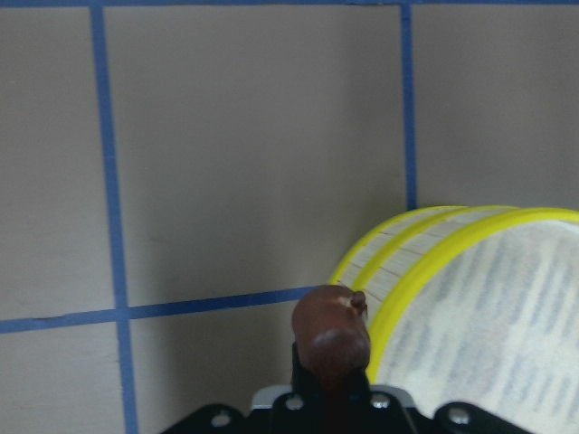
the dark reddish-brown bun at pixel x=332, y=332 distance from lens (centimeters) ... 13
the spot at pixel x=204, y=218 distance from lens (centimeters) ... 33
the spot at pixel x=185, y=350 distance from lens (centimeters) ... 33
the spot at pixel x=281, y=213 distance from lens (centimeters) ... 34
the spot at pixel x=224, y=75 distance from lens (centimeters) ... 33
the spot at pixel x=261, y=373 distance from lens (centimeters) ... 34
